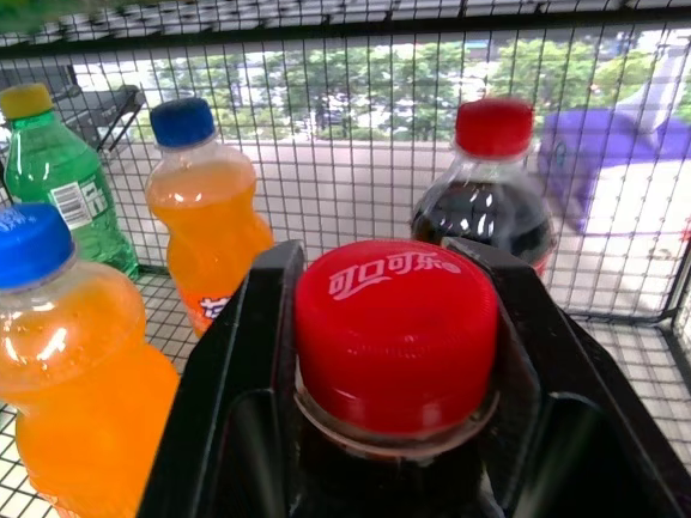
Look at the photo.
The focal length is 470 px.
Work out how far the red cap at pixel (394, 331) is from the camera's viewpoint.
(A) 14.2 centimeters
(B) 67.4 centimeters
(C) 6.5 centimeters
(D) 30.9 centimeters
(C) 6.5 centimeters
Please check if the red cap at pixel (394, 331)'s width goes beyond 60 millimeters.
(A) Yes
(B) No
(B) No
